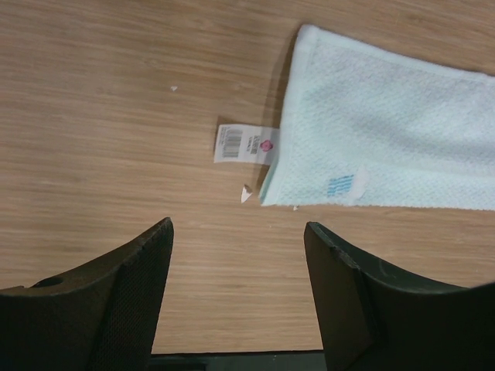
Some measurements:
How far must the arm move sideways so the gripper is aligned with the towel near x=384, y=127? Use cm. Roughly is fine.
11 right
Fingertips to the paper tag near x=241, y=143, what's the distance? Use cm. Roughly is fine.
9
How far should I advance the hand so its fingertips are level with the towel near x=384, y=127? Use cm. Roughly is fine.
10
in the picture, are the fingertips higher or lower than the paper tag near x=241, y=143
lower
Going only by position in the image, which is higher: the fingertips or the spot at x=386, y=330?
the fingertips
